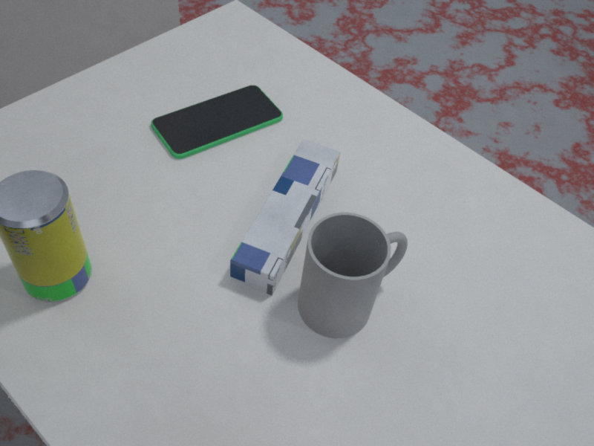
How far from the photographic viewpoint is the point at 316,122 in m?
0.790

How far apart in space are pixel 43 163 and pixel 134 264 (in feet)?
0.604

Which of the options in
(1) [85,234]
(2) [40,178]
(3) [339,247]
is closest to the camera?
(2) [40,178]

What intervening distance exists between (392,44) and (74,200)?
62.98 inches

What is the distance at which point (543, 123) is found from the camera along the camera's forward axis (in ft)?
6.102

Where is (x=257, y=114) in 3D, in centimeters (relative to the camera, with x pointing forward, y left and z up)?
(77.8, 5.1, 13.9)

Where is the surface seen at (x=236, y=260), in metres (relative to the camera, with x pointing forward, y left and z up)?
(0.600, 0.060, -0.037)

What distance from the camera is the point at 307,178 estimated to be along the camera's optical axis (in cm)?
67.8

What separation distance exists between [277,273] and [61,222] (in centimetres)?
20.6

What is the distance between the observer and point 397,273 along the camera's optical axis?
0.650m

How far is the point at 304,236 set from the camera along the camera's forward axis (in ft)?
2.201

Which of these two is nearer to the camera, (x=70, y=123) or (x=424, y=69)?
(x=70, y=123)

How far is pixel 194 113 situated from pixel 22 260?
12.15 inches

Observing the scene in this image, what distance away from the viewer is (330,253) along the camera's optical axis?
0.605m

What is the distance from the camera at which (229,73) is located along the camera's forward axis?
838 millimetres

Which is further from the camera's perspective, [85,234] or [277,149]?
[277,149]

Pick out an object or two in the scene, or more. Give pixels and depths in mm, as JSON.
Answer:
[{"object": "phone", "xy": [215, 121], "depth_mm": 763}, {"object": "box", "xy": [284, 218], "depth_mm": 639}, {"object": "mug", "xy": [347, 256], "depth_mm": 608}, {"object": "can", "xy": [43, 235], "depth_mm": 516}]

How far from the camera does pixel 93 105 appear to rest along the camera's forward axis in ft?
2.540
